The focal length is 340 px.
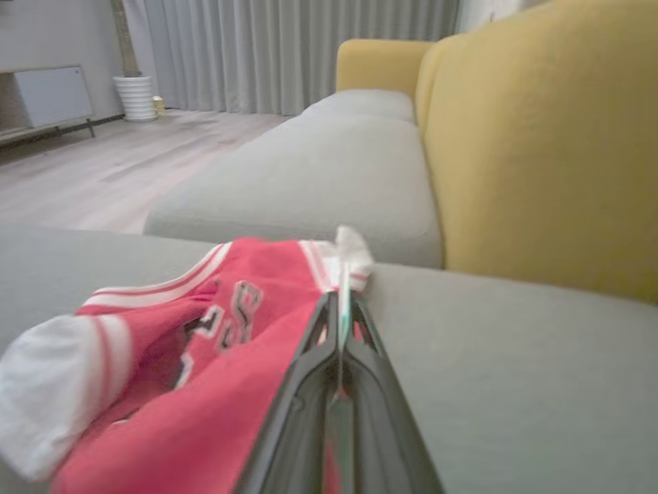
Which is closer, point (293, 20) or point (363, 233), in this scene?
point (363, 233)

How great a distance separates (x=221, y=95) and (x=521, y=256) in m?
3.933

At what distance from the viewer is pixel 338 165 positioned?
0.776 meters

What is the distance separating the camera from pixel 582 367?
26.2 centimetres

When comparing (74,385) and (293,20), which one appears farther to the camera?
(293,20)

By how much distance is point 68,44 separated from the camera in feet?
8.769

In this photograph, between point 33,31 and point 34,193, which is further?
point 33,31

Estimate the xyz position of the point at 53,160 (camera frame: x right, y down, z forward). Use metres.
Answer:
(-1.690, -0.527, 2.103)

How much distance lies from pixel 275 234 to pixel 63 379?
0.421m

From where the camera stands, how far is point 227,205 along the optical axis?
0.620 meters

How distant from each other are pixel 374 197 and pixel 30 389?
55.9 cm

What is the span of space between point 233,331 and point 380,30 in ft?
12.116

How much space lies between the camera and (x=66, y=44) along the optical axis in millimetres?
2662

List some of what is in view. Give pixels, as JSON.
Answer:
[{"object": "jersey", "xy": [199, 384]}]

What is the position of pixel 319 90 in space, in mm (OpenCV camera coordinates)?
(-100, -1589, 3568)

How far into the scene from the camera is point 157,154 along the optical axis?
2.243m

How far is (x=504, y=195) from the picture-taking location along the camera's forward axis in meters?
0.449

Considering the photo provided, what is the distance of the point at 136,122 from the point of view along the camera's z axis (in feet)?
10.508
